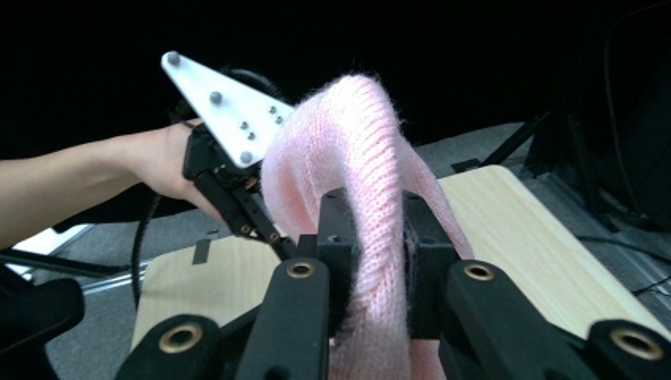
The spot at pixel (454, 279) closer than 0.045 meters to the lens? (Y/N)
N.
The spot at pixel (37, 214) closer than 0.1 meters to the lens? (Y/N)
N.
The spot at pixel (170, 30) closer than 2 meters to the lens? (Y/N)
Y.
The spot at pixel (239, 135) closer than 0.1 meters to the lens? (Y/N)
N.
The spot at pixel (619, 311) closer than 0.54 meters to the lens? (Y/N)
Y.
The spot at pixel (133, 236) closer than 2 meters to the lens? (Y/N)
Y.
